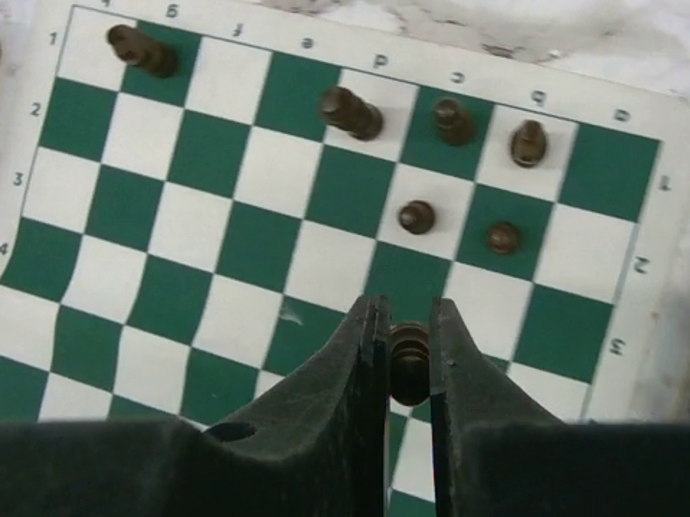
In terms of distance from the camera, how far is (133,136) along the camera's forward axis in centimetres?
32.8

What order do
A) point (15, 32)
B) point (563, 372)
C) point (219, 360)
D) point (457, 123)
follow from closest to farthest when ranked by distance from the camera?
point (457, 123)
point (563, 372)
point (219, 360)
point (15, 32)

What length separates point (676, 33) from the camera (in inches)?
9.88

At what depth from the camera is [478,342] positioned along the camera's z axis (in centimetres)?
28.0

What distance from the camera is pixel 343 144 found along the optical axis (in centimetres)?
29.6

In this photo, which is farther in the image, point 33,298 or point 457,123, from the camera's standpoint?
point 33,298

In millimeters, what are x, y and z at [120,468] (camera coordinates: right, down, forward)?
(-12, 11, 35)

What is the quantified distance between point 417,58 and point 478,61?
29 millimetres

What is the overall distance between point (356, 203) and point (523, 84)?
0.309 ft

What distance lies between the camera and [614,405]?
264mm

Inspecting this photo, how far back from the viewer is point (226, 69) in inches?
12.27

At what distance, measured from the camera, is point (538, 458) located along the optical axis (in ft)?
0.105

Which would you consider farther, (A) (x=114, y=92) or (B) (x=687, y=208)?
(A) (x=114, y=92)

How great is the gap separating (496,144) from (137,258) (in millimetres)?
186

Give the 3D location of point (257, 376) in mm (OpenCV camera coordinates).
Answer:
(-41, 56, 312)

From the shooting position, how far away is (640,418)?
0.866 ft

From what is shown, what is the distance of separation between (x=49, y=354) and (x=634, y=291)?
0.954ft

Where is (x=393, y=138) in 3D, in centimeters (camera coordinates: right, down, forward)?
(2.3, -5.6, 28.9)

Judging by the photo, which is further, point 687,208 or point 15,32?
point 15,32

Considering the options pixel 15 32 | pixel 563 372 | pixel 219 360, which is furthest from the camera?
pixel 15 32

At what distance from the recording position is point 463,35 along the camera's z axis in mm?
278

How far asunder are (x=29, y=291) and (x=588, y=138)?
0.289 meters

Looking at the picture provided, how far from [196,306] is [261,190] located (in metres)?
0.065
